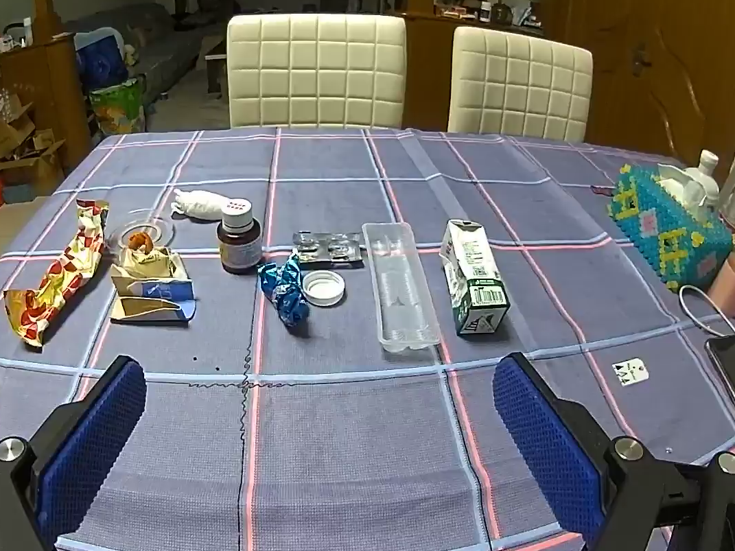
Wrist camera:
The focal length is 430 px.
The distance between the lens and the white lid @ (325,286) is 16.3in.
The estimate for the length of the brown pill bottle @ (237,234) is 3.0in.
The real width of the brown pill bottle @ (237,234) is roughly 1.7in.
